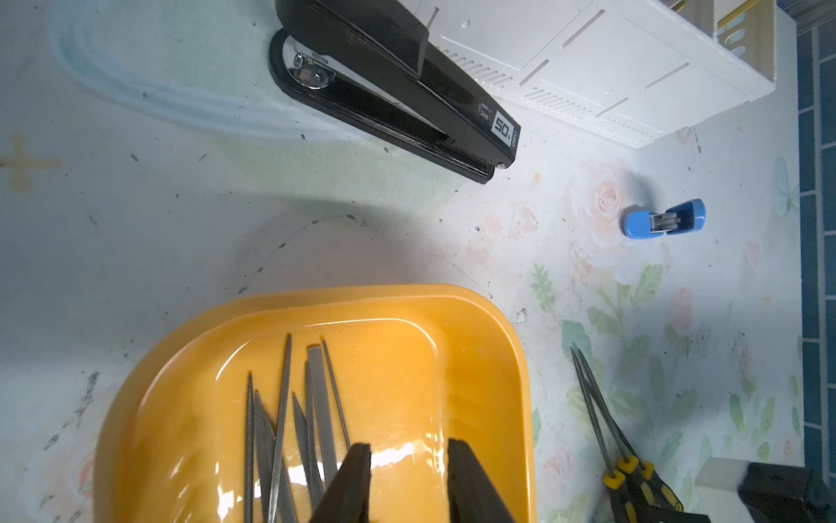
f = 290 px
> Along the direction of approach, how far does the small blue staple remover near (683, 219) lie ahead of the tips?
About 19.2cm along the axis.
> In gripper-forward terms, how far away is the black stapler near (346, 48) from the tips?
Estimated 9.6cm.
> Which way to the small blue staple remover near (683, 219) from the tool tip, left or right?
The answer is right.
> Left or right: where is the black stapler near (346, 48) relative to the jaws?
The answer is left.
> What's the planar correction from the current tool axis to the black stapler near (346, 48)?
Go 2.8cm to the left and 11.5cm up.
